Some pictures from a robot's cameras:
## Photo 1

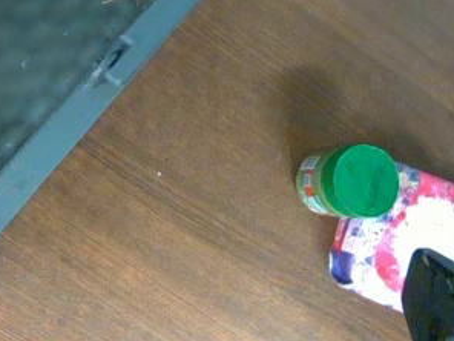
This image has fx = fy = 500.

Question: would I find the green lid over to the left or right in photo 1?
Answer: right

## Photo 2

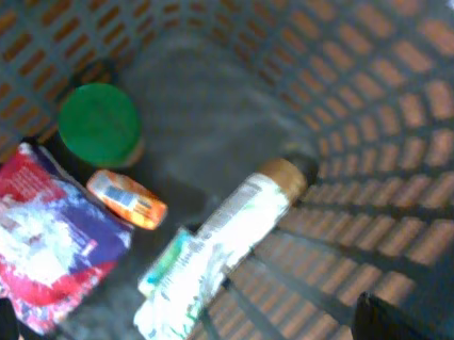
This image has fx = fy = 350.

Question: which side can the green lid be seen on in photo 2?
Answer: left

